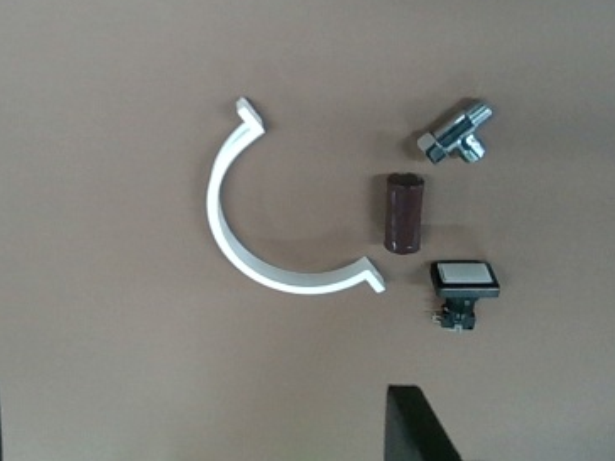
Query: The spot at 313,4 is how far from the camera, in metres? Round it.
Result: 0.48 m
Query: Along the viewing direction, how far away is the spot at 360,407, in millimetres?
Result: 653 mm
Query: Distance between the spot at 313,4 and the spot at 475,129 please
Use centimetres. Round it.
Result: 16 cm
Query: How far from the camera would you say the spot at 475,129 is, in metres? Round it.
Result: 0.51 m
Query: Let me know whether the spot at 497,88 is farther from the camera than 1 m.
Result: nope
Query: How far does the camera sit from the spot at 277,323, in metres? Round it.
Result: 0.61 m
